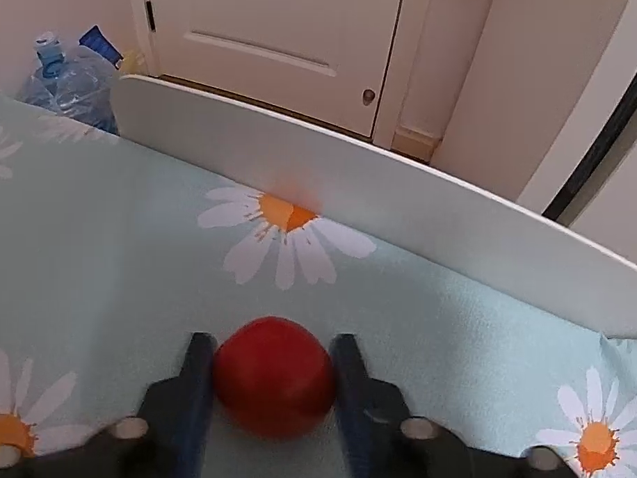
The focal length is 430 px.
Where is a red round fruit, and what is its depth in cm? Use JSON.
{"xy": [274, 376], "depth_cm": 10.0}
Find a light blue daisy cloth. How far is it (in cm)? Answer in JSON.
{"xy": [23, 266], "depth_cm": 14.1}
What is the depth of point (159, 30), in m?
1.234
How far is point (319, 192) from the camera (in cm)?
14.2
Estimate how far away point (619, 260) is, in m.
0.099
